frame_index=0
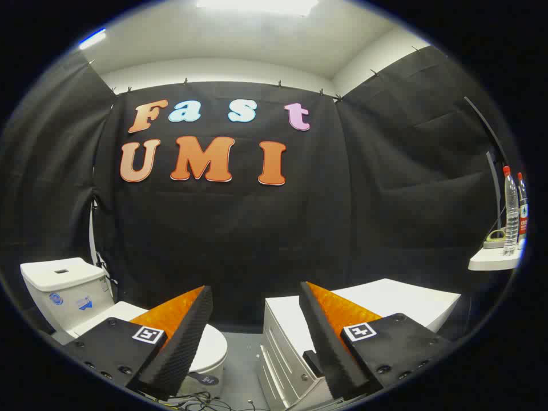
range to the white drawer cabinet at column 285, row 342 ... 29.5 cm.
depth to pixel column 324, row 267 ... 113.0 cm.
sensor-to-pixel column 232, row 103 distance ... 111.2 cm.
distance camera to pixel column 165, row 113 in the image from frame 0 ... 101.5 cm.
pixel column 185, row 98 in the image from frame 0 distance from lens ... 104.9 cm.
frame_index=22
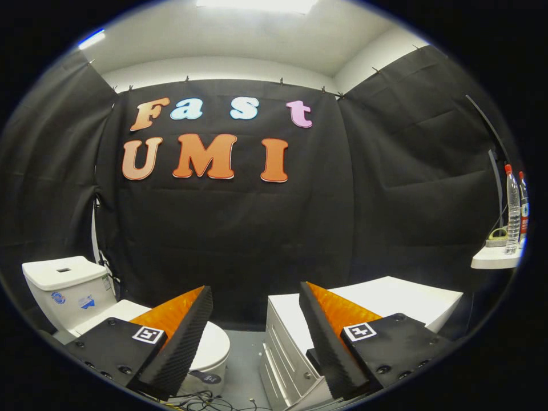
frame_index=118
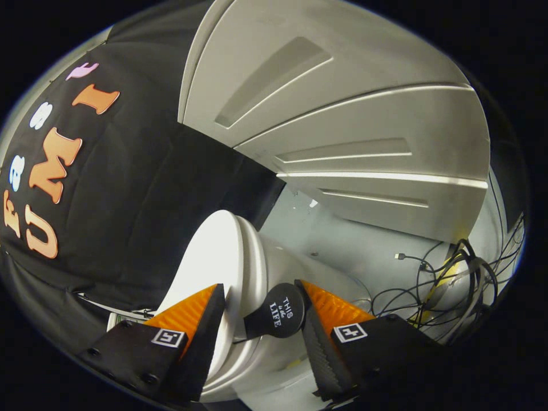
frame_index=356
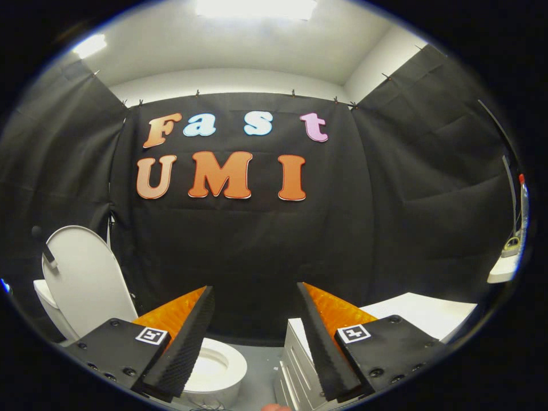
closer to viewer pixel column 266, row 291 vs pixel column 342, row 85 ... Pixel column 266, row 291.
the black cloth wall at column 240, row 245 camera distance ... 102.6 cm.
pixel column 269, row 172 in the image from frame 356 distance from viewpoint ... 110.2 cm.
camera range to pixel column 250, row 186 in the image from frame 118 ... 114.4 cm.
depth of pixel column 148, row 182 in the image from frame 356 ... 104.2 cm.
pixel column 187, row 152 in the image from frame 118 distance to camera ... 85.0 cm.
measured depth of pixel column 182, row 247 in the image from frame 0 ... 101.0 cm.
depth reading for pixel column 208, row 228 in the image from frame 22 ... 104.0 cm.
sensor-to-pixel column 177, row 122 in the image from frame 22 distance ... 102.6 cm.
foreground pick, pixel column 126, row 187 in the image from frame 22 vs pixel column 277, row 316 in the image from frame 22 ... Pixel column 277, row 316 in the image from frame 22.
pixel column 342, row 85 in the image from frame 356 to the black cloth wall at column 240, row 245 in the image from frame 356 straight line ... 196.2 cm.
